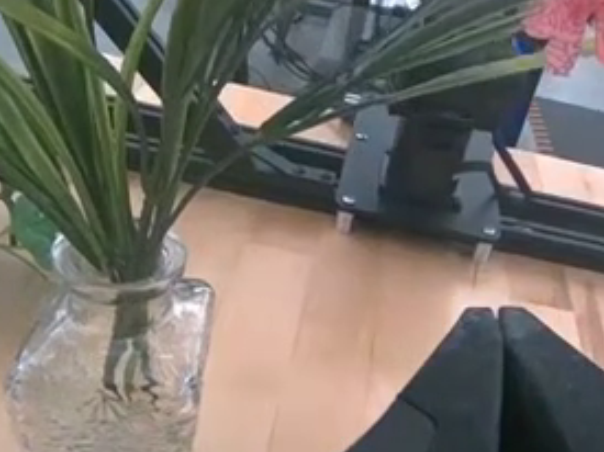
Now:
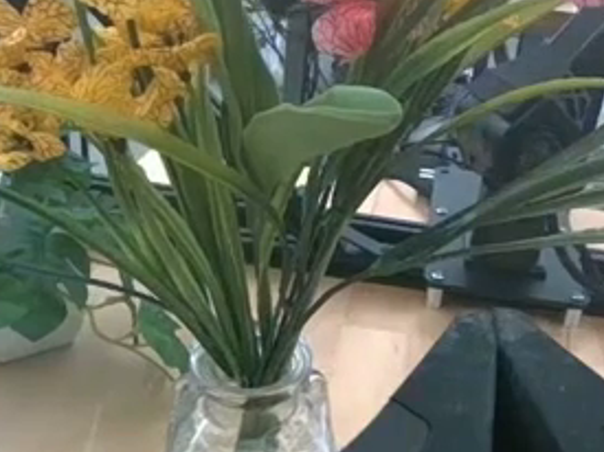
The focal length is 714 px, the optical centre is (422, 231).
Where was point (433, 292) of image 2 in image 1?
[343, 217]
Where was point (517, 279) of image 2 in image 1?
[431, 209]
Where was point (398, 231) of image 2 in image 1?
[320, 154]
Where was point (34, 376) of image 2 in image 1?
out of view
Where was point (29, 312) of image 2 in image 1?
out of view
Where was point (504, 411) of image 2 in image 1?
on the gripper
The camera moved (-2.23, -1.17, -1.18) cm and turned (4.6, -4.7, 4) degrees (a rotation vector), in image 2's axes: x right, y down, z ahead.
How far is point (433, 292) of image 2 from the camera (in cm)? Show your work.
Match in image 1: (343, 217)
Lens distortion: small
Corrected for the turn = (343, 217) rotated by (-4.6, 4.7, -4) degrees = (403, 278)
Disparity in x = 403 − 433 = -30 px
Pixels from centre = 403 − 422 = -19 px
Depth = (focal length × move right − pixels from centre × move ahead) ÷ disparity = (714 × (-2.23) − (-19) × (-1.18)) ÷ (-30) = (-1592.22 − 22.42) ÷ (-30) = -1614.64 ÷ (-30) = 53.8 cm
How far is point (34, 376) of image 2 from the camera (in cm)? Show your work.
Match in image 1: out of view, so can't triangulate
Depth by eye ≈ 41.9 cm
